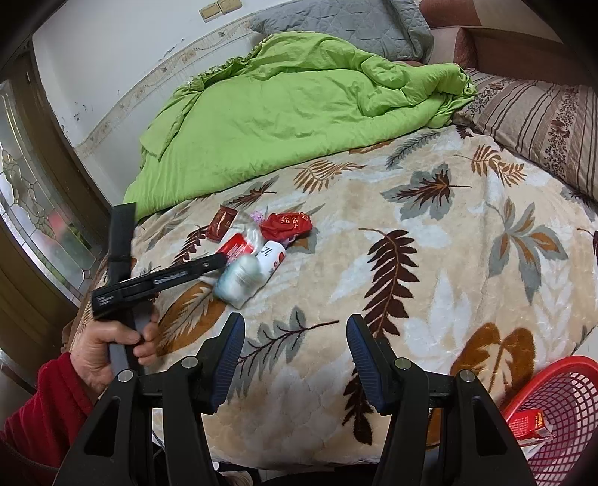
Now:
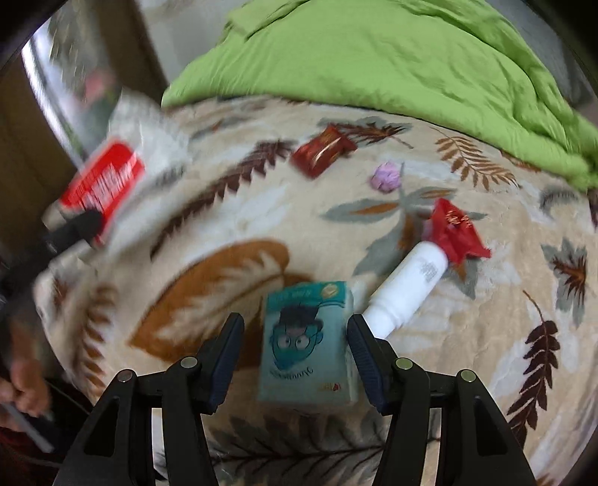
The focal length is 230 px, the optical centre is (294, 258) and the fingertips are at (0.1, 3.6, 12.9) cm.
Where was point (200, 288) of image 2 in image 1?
[176, 315]
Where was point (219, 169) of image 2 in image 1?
[170, 259]
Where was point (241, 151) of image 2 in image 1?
[180, 244]
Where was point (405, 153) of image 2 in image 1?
[270, 199]
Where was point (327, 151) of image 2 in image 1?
[221, 222]
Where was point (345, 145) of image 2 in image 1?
[231, 214]
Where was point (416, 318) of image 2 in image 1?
[277, 278]
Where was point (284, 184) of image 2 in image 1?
[206, 251]
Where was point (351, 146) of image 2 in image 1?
[234, 213]
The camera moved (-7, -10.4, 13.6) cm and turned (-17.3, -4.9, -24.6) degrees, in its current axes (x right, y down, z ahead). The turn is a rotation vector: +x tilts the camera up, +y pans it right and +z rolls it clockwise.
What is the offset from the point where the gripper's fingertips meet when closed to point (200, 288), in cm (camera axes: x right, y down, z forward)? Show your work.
Same point in image 1: (176, 315)
Lens distortion: large, but it has little effect on this depth
With the camera's turn undone = (176, 315) rotated by (17.3, 4.9, 24.6) degrees = (201, 198)
Disparity in y = 198 - 288 = -90 px
Pixels from centre = 198 - 258 = -60 px
Depth = (focal length · move down - pixels from centre · move ahead) / disparity = (230 · (-10.4) - (-60) · 13.6) / (-90) = (-2392 - (-816)) / (-90) = -1576 / (-90) = 17.5 cm
Right of the camera ≈ -7.7 cm
Down from the camera ≈ 2.4 cm
From the fingertips = (right, down, depth) - fingertips = (-7.7, 2.4, 17.5) - (0.1, 3.6, 12.9) = (-7.8, -1.2, 4.6) cm
If I closed now, would that point be between the fingertips? no
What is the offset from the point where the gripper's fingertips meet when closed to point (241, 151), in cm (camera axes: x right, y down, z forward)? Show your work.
Same point in image 1: (180, 244)
Lens distortion: large, but it has little effect on this depth
With the camera's turn undone = (180, 244) rotated by (17.3, 4.9, 24.6) degrees = (226, 128)
Disparity in y = 128 - 151 = -23 px
Pixels from centre = 128 - 258 = -130 px
Depth = (focal length · move down - pixels from centre · move ahead) / disparity = (230 · (-10.4) - (-130) · 13.6) / (-23) = (-2392 - (-1768)) / (-23) = -624 / (-23) = 27.1 cm
Right of the camera ≈ -6.9 cm
Down from the camera ≈ -13.9 cm
From the fingertips = (right, down, depth) - fingertips = (-6.9, -13.9, 27.1) - (0.1, 3.6, 12.9) = (-7.0, -17.5, 14.2) cm
If I closed now, would that point be between the fingertips? no
